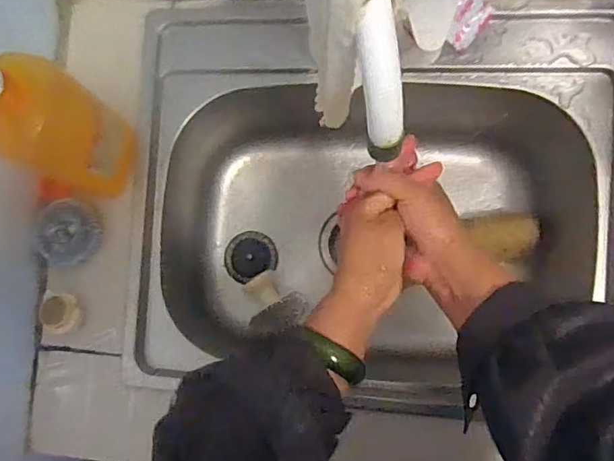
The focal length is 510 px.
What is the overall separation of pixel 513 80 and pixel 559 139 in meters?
0.132

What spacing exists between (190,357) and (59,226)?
0.692ft

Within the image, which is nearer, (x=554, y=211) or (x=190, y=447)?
(x=190, y=447)

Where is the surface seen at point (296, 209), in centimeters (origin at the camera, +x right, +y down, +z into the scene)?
(-1.8, -2.9, 75.9)

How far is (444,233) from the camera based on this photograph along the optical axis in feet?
1.387

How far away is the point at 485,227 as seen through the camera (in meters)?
0.652

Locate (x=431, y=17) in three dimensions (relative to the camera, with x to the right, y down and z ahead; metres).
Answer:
(0.106, -0.184, 0.474)

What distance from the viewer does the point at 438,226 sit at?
0.426 m

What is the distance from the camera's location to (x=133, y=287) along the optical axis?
56.0cm

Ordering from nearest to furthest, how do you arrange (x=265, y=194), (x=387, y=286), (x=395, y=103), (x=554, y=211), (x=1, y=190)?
(x=395, y=103) → (x=387, y=286) → (x=1, y=190) → (x=554, y=211) → (x=265, y=194)

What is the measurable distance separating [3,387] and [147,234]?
8.91 inches

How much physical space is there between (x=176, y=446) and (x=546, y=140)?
1.877ft

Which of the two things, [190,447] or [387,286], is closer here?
[190,447]

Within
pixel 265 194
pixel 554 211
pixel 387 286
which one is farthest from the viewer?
pixel 265 194

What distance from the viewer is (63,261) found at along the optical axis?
0.562m

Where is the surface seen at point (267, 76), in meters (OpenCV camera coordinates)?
(-0.051, -0.189, 0.650)

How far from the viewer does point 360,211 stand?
0.443 metres

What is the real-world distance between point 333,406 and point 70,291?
351 mm

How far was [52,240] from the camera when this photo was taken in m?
0.562

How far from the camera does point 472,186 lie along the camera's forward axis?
0.709 m

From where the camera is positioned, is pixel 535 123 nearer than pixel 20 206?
No

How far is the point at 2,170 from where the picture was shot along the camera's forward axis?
0.515m

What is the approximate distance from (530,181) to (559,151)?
0.047m
